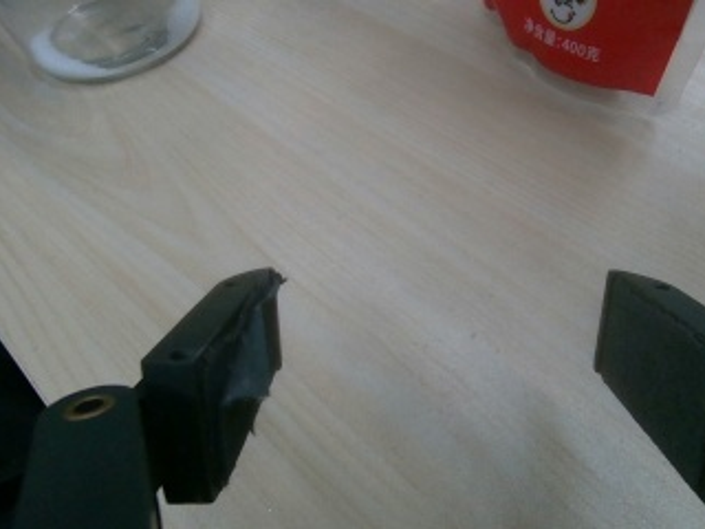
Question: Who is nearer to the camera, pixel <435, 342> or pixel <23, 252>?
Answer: Going with pixel <435, 342>.

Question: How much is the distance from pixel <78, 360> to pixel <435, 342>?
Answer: The distance is about 4.1 inches.

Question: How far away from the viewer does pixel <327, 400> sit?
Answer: The camera is 5.1 inches from pixel <327, 400>.

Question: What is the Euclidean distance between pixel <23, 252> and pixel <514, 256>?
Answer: Best guess: 6.4 inches.

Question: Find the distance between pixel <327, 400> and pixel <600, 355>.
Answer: About 2.7 inches.

